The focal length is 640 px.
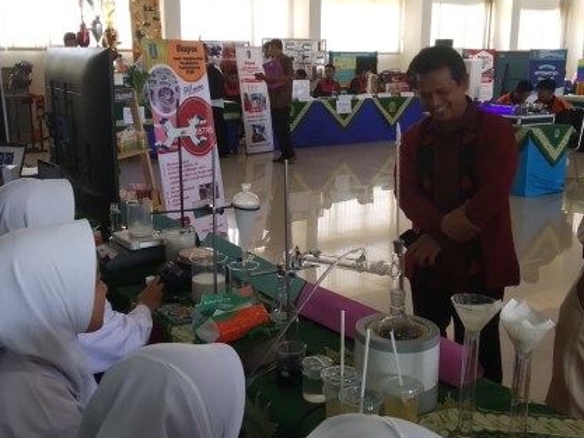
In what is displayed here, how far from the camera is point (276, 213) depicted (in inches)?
222

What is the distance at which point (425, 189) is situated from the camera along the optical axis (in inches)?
84.6

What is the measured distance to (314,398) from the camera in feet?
4.33

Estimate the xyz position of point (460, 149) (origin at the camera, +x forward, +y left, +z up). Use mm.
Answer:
(2018, -535, 223)

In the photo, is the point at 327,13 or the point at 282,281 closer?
the point at 282,281

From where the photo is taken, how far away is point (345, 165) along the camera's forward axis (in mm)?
8009

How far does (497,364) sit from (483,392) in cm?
83

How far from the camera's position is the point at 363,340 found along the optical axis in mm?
1231

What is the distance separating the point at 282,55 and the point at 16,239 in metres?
7.70

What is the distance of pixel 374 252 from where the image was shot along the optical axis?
463 centimetres

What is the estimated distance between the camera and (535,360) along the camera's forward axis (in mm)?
2933

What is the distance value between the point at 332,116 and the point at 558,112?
3437mm

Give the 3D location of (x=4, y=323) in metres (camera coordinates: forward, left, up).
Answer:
(1.16, 0.51, -0.19)

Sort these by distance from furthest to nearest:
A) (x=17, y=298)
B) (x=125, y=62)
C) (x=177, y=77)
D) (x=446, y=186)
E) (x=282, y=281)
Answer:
(x=125, y=62), (x=177, y=77), (x=446, y=186), (x=282, y=281), (x=17, y=298)

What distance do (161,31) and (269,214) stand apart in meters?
5.75

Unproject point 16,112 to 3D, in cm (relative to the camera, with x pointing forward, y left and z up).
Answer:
(880, 376, 145)

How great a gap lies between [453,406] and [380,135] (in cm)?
892

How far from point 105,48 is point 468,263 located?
1369 mm

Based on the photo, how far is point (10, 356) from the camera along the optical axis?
1204 millimetres

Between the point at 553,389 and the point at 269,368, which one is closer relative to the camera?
the point at 269,368

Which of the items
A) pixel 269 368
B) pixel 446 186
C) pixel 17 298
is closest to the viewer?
pixel 17 298

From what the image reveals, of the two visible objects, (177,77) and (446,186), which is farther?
(177,77)

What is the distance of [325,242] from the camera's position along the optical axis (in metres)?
4.84
